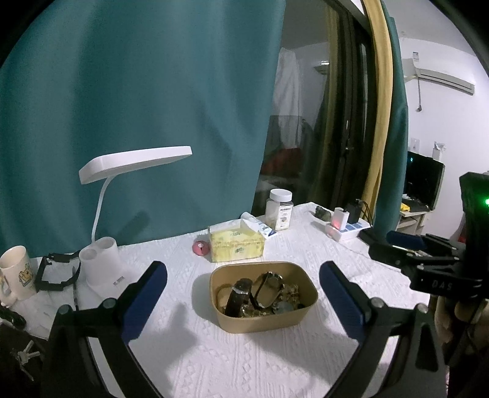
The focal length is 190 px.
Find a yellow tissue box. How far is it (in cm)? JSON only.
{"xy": [233, 241], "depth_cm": 40.3}
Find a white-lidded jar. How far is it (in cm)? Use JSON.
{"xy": [279, 205], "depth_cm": 52.1}
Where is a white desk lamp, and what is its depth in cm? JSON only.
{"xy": [106, 272], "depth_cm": 27.3}
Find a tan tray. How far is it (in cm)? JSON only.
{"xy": [226, 274], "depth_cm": 32.2}
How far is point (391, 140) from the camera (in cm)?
82.9
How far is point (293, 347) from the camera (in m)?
0.221
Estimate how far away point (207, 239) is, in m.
0.490
